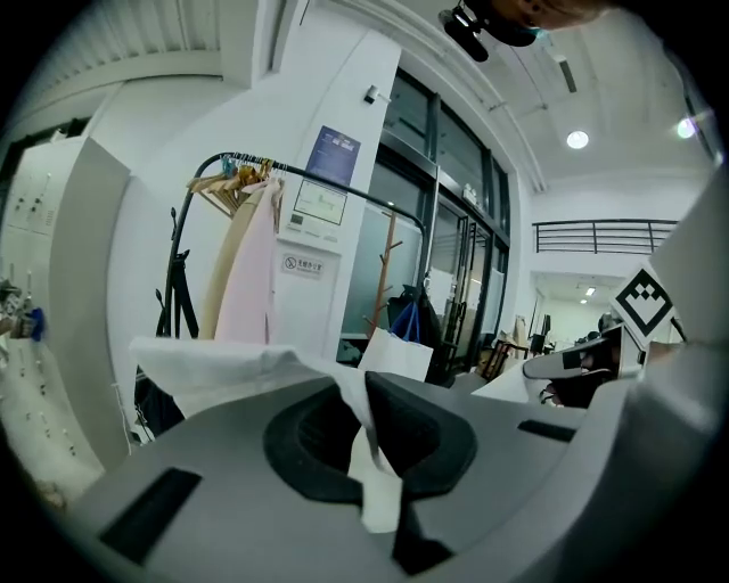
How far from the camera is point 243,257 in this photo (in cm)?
32.1

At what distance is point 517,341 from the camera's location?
280.1 cm

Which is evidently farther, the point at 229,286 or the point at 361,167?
the point at 361,167

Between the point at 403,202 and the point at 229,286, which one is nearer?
the point at 229,286

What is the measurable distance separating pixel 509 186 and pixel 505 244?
1662 millimetres

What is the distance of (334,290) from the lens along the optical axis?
3.566ft

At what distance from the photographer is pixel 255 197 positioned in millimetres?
339

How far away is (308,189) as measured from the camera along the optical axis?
92.6 centimetres

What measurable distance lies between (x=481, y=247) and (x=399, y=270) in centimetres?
183.8

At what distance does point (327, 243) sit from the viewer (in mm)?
1021

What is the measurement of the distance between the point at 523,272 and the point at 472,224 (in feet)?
6.86

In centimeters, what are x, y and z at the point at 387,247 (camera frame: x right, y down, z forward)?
(16.3, -26.2, 108.4)

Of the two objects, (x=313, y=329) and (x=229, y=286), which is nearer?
(x=229, y=286)

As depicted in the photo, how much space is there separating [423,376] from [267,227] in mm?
822

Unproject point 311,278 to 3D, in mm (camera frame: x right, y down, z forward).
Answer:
(-309, -60, 1023)

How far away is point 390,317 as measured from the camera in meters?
1.37

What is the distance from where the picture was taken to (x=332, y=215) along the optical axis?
1.01 meters
